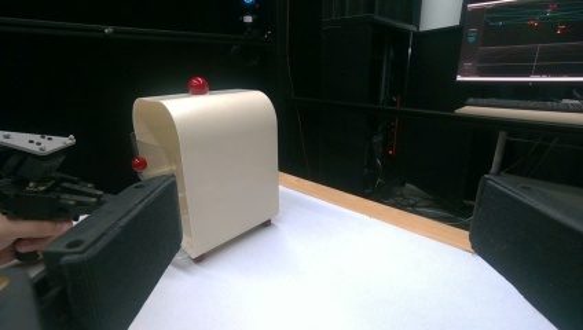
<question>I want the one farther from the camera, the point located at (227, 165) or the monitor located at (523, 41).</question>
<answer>The monitor.</answer>
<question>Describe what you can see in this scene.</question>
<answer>A cream-coloured box with a rounded top and red knobs stands on a white surface with a wooden edge, between two black gripper jaws. On the left, part of a hand is visible next to a dark mechanical device. The background is mostly dark, with a lit screen at the upper right.</answer>
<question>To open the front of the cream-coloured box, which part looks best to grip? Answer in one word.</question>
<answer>Knob</answer>
